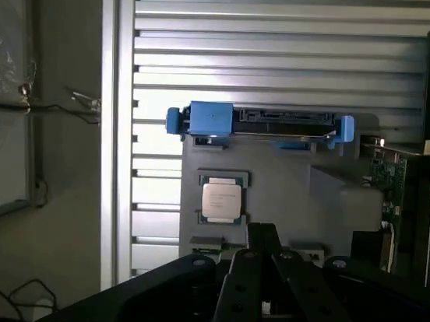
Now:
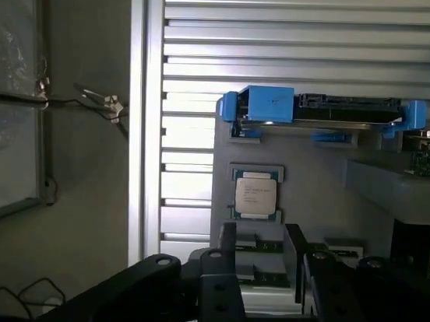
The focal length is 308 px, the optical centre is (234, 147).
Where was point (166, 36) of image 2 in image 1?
[136, 46]
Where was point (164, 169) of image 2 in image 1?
[136, 175]
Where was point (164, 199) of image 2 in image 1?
[136, 204]
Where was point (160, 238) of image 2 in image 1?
[132, 241]
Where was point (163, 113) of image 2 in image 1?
[134, 121]
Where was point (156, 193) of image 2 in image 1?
[127, 198]
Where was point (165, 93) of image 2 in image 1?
[136, 102]
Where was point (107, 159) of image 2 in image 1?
[97, 161]
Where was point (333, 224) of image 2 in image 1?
[297, 228]
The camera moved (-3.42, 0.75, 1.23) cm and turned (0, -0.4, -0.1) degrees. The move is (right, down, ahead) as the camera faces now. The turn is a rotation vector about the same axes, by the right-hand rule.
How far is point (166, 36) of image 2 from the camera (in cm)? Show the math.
In image 1: (136, 46)
Lens distortion: small
Without the rotation = (136, 46) rotated by (0, 0.4, 0.1) degrees = (139, 46)
Shift in x = 139 - 166 = -27 px
Pixels from centre = 139 - 234 = -95 px
Depth = (focal length * move right - pixels from centre * move ahead) / shift = (308 * (-3.42) - (-95) * 1.23) / (-27) = (-1053.36 - (-116.85)) / (-27) = -936.51 / (-27) = 34.7 cm
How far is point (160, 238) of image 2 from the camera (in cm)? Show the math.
In image 1: (132, 241)
Lens distortion: small
Without the rotation = (132, 241) rotated by (0, 0.4, 0.1) degrees = (134, 241)
Shift in x = 134 - 160 = -26 px
Pixels from centre = 134 - 234 = -100 px
Depth = (focal length * move right - pixels from centre * move ahead) / shift = (308 * (-3.42) - (-100) * 1.23) / (-26) = (-1053.36 - (-123)) / (-26) = -930.36 / (-26) = 35.8 cm
